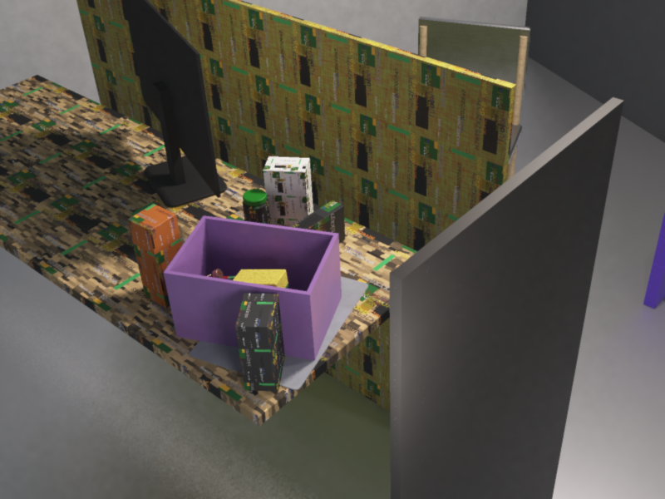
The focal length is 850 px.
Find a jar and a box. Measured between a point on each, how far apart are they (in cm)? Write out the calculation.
Jar: at (256, 206), depth: about 196.0 cm
Box: at (260, 342), depth: about 154.4 cm
Difference in the image plane: about 27.2 cm
Depth difference = 196.0 - 154.4 = 41.6 cm
Straight-line distance = sqrt(difference in the image plane^2 + depth difference^2) = sqrt(27.2^2 + 41.6^2) = 49.7 cm
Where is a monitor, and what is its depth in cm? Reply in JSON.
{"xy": [174, 106], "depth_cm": 207.0}
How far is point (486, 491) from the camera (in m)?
1.666
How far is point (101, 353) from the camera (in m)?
3.044
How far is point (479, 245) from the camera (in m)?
1.212
